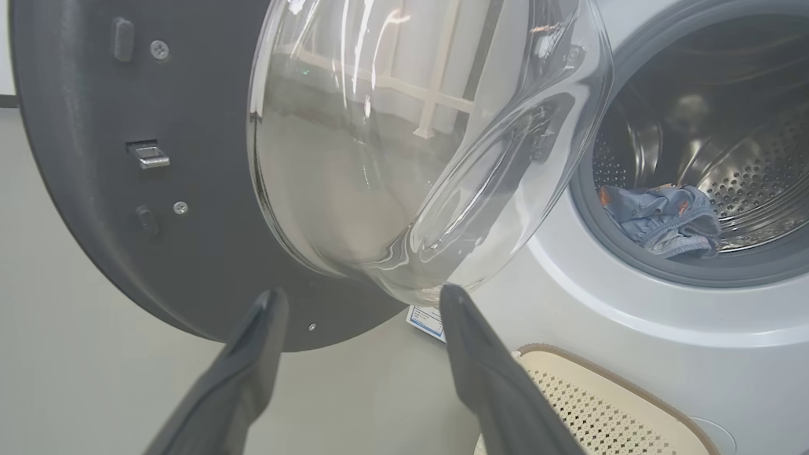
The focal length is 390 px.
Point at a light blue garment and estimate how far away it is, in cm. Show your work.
Pixel: (665, 217)
Opposite edges: (660, 187), (660, 256)
Span in pixels = 256 - 187 = 69 px
True span ~ 9.0 cm
Distance = focal length * true span / span in pixels = 390 * 9.0 / 69 = 50.9 cm
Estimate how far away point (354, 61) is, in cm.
19.8
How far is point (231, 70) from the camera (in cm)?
18.0
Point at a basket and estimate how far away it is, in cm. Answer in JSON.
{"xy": [651, 451], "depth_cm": 53.2}
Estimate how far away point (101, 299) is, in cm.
66.2
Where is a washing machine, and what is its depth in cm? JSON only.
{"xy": [780, 23], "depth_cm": 33.5}
